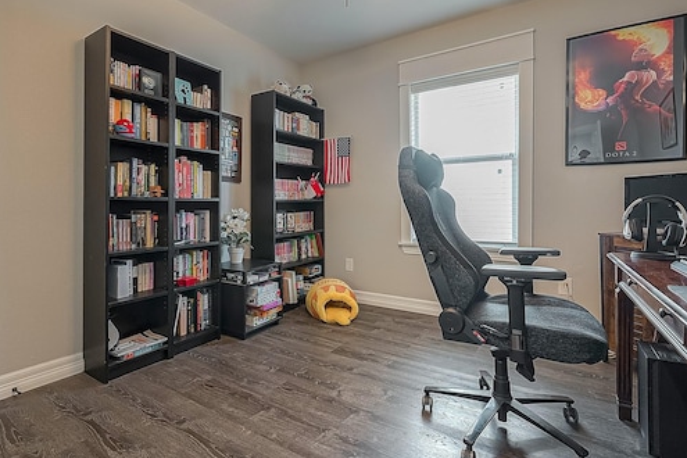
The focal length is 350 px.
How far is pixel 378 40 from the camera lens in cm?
331

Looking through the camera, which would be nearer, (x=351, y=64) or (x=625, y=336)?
(x=625, y=336)

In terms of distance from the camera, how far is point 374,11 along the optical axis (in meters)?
2.76

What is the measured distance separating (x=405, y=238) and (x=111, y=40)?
2.69 metres

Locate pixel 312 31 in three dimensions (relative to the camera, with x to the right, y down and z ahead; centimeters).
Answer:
(-29, -181, 305)

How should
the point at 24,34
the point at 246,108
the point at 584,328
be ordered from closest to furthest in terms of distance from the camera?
the point at 584,328 < the point at 24,34 < the point at 246,108

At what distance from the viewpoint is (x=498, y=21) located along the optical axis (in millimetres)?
2830

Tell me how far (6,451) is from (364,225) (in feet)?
9.23

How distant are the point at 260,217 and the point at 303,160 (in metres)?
0.77

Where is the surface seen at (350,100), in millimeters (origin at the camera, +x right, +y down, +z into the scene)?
(59, -1332, 3531)

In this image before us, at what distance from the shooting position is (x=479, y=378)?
209cm

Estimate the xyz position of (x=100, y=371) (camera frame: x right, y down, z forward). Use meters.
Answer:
(-1.38, 0.79, 1.95)

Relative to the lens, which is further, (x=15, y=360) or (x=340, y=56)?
(x=340, y=56)

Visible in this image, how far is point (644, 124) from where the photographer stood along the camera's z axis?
2451 millimetres

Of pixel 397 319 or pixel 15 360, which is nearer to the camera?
pixel 15 360

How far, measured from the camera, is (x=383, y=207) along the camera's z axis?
342 centimetres

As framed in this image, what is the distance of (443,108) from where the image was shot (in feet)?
10.3

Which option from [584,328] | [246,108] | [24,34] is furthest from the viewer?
[246,108]

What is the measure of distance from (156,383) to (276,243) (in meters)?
1.55

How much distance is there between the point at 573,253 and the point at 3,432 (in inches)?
137

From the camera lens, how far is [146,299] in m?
2.16

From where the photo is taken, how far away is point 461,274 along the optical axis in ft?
4.79

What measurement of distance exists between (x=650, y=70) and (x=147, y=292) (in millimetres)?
3607
